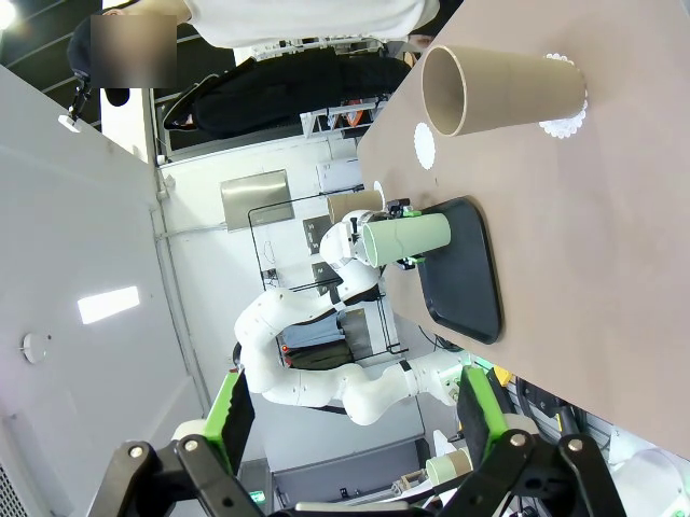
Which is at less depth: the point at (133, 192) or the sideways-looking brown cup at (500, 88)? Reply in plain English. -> The sideways-looking brown cup at (500, 88), it seems.
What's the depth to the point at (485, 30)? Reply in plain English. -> I'd estimate 0.44 meters.
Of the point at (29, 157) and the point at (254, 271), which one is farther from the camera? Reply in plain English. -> The point at (254, 271), I'd say.
